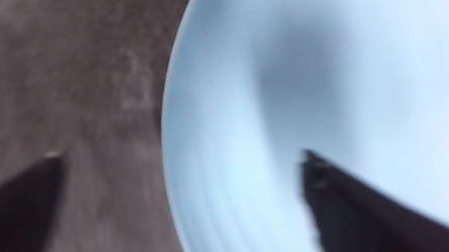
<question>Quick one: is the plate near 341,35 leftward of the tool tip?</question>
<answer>Nope.</answer>
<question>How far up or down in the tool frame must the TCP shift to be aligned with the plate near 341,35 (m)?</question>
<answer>Up by 0.023 metres.</answer>
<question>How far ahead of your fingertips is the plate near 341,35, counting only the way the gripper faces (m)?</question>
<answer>About 0.054 metres.</answer>
